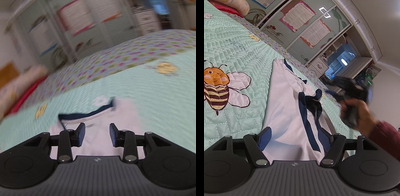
> The wardrobe at (304, 25) — depth (meters)? No need to be exact.
around 1.96 m
> The white shirt at (284, 105) is how far from the wardrobe at (304, 25) (meters)? No need to be exact.
around 2.29 m
> How far does the white shirt at (284, 105) lie from the point of view of this shot (meters)? No need to be exact.
around 0.23 m
> From the viewpoint of this shot, is the stitched bee at (215, 89) under 0.06 m away? Write 1 for yes and 0 for no.
0
> So how far is pixel (297, 101) from the stitched bee at (215, 89) (meters)? No need to be exact.
around 0.21 m
